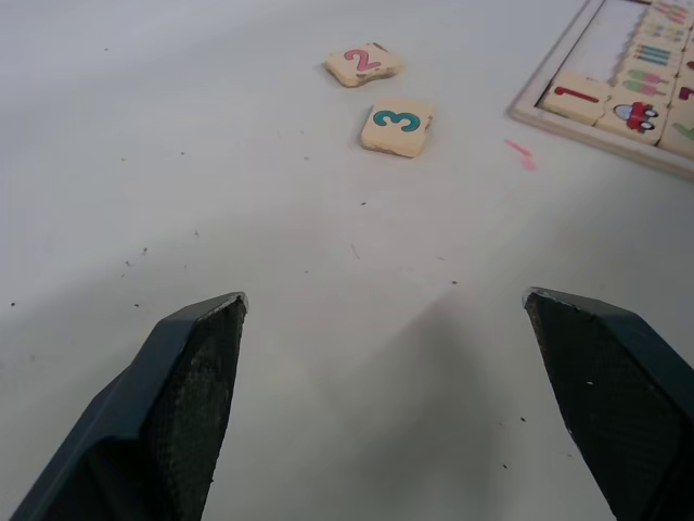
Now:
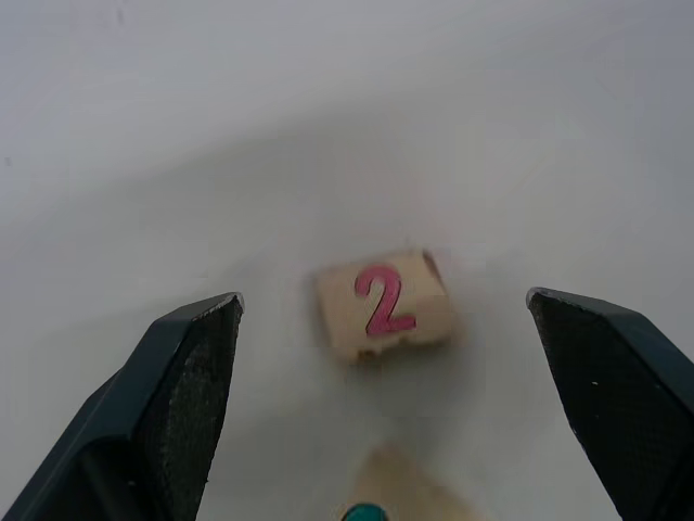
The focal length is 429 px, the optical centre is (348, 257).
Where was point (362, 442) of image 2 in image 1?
[361, 106]
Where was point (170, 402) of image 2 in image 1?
on the gripper
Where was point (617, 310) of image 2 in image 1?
on the gripper
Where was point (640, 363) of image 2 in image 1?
on the gripper
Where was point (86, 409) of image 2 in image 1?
on the gripper
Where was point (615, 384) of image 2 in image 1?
on the gripper
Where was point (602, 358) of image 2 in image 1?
on the gripper
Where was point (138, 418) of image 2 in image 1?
on the gripper
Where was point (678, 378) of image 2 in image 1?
on the gripper
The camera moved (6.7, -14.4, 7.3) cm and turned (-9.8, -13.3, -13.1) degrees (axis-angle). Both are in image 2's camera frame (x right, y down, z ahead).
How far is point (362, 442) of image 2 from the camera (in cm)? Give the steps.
In image 1: (361, 106)
Lens distortion: small
Corrected for the turn = (361, 106) rotated by (9.8, 13.3, 13.1) degrees = (516, 28)
Disparity in y = 28 - 442 = -414 px
Pixels from centre = 28 - 257 = -229 px
Depth = (focal length · move down - pixels from centre · move ahead) / disparity = (429 · (-14.4) - (-229) · 7.3) / (-414) = (-6177.6 - (-1671.7)) / (-414) = -4505.9 / (-414) = 10.9 cm
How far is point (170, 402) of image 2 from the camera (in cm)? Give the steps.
In image 1: it moves with the camera, so can't triangulate
Depth by eye ≈ 6.3 cm
